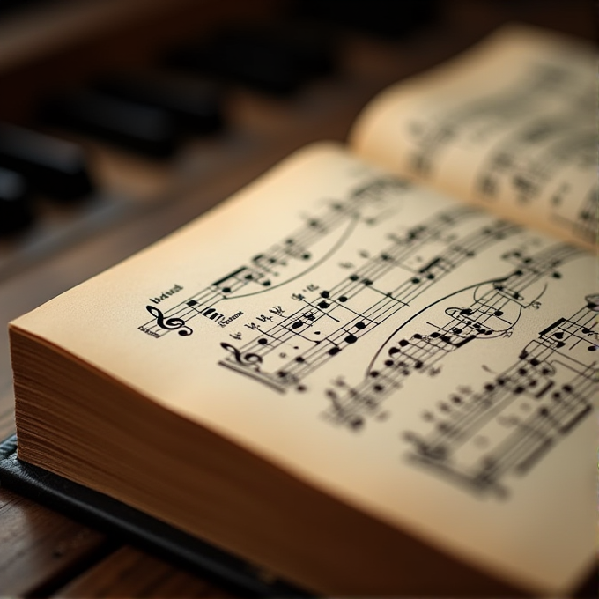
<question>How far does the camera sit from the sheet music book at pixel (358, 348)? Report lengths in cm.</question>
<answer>47.0</answer>
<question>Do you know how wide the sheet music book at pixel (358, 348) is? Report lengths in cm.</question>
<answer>18.0</answer>
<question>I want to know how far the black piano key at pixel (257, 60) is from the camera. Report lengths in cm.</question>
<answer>79.6</answer>
